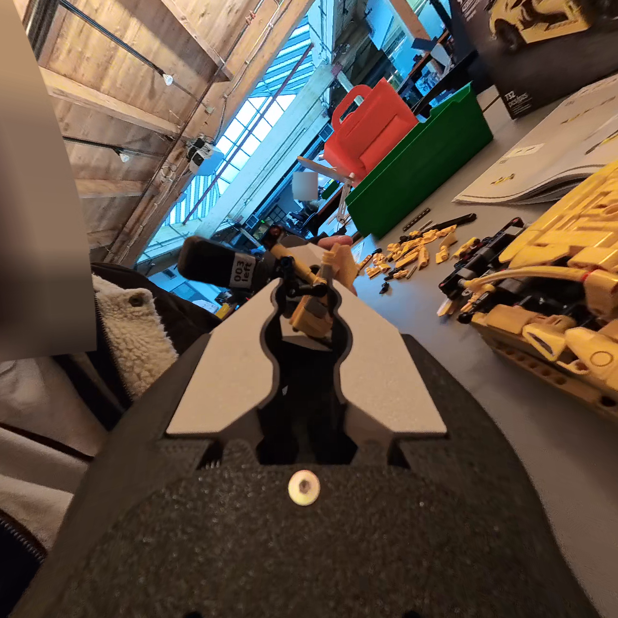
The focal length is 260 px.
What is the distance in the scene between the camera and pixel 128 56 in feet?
9.765

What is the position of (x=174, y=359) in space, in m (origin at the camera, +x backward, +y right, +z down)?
(-0.279, -0.145, 0.055)

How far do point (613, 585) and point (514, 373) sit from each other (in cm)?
9.4

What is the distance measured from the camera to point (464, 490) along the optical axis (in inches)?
2.07

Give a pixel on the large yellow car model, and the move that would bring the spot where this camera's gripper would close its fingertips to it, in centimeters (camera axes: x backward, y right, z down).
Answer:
(551, 301), offset (1.3, 13.2, 1.1)

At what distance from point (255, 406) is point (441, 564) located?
4.7cm

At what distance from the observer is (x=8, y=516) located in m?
0.161

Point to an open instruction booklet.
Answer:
(551, 167)

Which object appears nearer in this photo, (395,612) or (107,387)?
(395,612)

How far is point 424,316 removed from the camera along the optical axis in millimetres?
269

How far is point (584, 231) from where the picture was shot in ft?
0.367

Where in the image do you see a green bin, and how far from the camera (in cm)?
(418, 180), 50.8 cm

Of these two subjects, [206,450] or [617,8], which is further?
[617,8]

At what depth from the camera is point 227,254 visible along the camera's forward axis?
0.275 meters

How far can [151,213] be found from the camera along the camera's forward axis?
16.396 feet

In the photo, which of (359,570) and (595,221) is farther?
(595,221)

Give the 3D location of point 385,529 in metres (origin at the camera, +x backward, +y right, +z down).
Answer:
(-0.044, 0.013, 0.038)

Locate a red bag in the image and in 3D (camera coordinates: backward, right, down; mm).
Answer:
[368,133], at (-954, 217, -645)

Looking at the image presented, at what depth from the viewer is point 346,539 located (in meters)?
0.043

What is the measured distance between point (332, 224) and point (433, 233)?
1.120m

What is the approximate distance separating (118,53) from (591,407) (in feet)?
14.927
